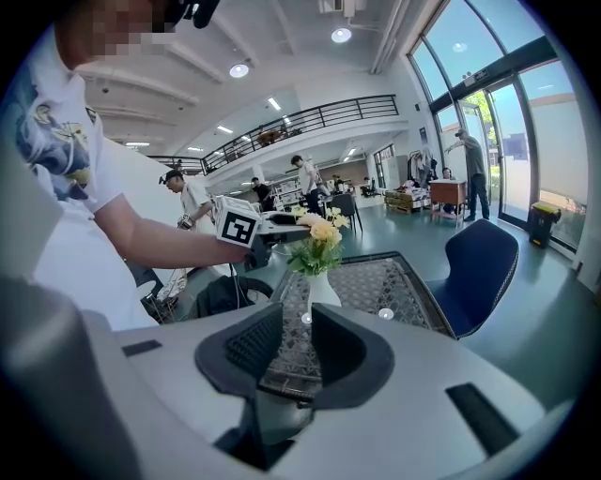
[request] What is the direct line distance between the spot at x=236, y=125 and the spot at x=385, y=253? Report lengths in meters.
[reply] 8.9 meters
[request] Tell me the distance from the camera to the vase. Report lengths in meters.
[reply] 0.4 meters
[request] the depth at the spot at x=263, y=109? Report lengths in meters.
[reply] 5.3 meters
